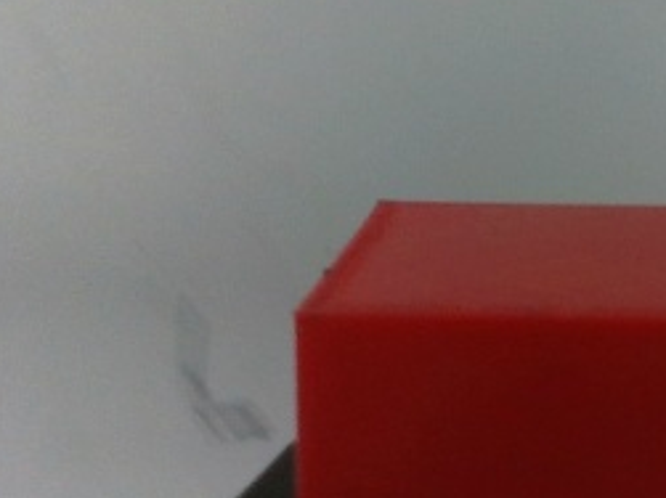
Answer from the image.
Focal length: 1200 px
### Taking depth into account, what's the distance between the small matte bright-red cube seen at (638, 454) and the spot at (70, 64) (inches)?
7.3 inches

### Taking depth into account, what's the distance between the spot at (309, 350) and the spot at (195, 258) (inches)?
6.3 inches

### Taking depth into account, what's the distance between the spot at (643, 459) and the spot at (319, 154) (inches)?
6.4 inches

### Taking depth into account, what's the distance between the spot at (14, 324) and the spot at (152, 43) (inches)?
2.5 inches

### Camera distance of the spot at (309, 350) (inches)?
3.7 inches

